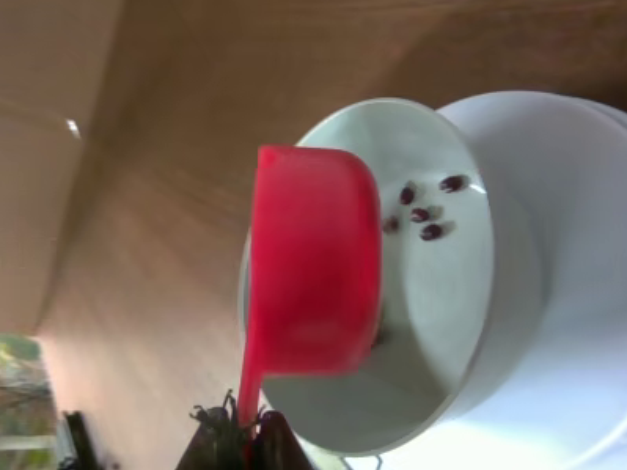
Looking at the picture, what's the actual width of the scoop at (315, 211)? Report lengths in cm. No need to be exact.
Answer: about 3 cm
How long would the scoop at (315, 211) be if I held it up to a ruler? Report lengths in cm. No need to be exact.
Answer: about 5 cm
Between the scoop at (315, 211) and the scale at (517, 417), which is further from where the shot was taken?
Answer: the scale
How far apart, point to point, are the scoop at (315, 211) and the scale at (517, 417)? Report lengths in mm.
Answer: about 108 mm
